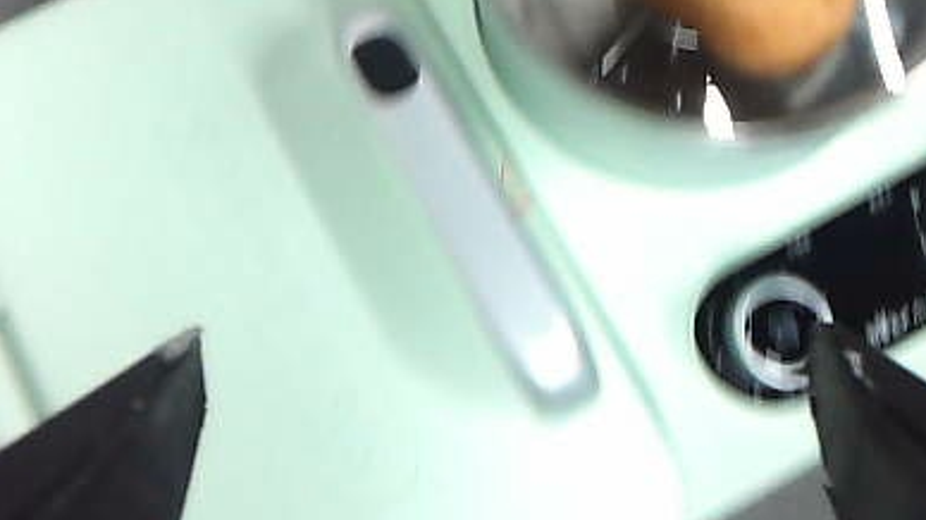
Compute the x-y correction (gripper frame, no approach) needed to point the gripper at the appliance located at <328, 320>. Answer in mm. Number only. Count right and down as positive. [-58, 111]
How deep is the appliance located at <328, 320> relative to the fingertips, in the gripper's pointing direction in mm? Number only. 188
